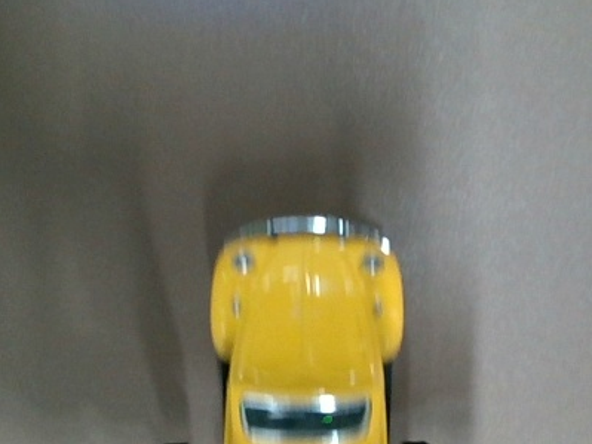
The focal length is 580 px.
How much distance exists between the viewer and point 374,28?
14.0 cm

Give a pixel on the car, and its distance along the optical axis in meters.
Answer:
(304, 406), 0.123 meters

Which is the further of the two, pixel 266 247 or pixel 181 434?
pixel 181 434

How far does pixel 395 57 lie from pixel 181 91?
5.2 centimetres

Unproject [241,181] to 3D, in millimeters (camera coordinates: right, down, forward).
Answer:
(-14, -10, 147)

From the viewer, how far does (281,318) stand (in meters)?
0.128

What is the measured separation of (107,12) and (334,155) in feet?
0.207

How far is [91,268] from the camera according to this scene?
0.150m

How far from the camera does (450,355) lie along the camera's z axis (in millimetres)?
151

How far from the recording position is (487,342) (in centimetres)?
15.0

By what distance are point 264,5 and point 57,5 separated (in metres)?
0.049

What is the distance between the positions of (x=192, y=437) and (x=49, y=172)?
79 millimetres

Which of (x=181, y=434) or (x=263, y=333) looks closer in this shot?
(x=263, y=333)

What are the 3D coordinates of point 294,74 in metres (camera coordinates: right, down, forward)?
(0.000, -0.035, 0.142)

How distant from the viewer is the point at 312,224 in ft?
0.463

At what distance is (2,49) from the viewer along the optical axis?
0.474ft

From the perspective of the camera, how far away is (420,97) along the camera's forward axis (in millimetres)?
142
